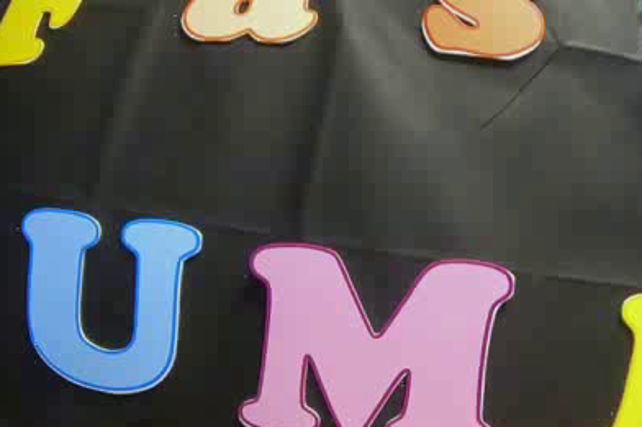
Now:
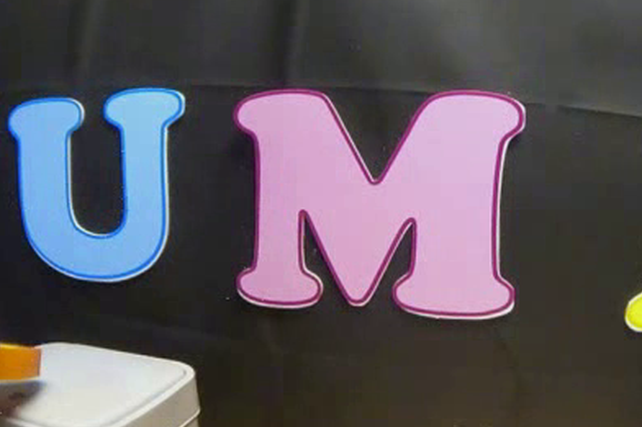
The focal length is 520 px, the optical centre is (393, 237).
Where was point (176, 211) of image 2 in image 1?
[185, 338]
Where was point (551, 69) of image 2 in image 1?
[540, 238]
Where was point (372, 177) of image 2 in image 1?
[374, 331]
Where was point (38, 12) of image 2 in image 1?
[62, 114]
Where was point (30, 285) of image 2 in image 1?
[34, 390]
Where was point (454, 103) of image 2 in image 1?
[452, 271]
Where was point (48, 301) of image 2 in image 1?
[52, 407]
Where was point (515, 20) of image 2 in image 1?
[512, 189]
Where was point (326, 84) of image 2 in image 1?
[337, 241]
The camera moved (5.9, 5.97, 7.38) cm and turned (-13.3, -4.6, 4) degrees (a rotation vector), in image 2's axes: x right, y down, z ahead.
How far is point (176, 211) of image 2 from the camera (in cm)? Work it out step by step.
In image 1: (185, 338)
Lens distortion: too large to triangulate
Depth ≈ 65.3 cm
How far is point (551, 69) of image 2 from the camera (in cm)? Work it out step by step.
In image 1: (540, 238)
Lens distortion: too large to triangulate
Depth ≈ 59.2 cm
